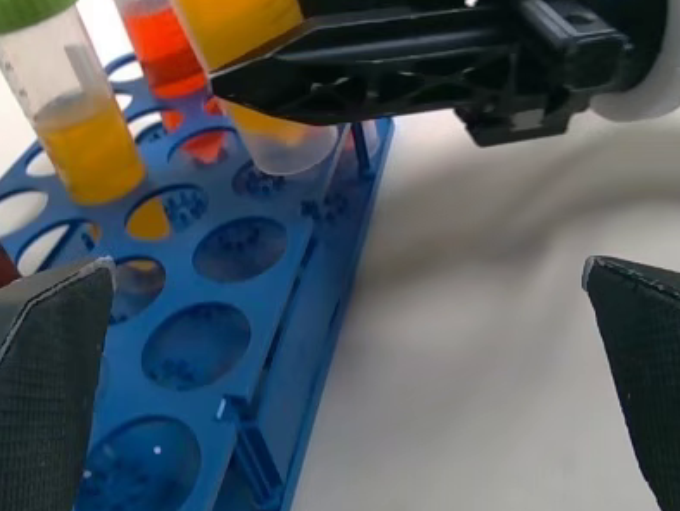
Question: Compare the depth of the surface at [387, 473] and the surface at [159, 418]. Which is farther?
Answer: surface at [387, 473]

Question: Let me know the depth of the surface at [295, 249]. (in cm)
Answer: 18.5

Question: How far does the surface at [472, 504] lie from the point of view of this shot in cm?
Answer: 16.8

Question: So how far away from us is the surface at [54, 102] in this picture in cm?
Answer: 20.2

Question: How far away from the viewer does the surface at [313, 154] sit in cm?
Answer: 20.5

